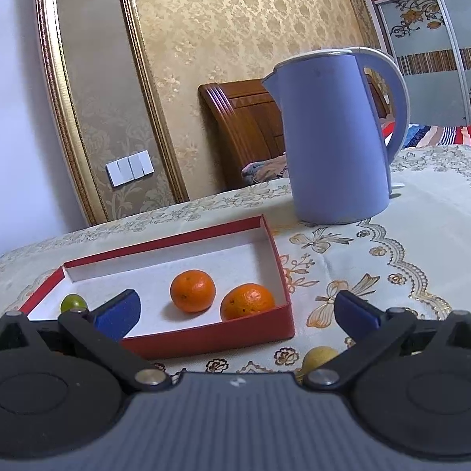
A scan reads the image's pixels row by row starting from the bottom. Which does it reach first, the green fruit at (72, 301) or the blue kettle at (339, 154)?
the green fruit
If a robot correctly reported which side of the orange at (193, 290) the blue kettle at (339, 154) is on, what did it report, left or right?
right
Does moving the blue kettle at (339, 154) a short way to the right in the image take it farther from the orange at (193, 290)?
yes
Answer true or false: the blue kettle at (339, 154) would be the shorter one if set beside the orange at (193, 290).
false
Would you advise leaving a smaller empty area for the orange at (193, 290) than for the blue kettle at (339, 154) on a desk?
yes
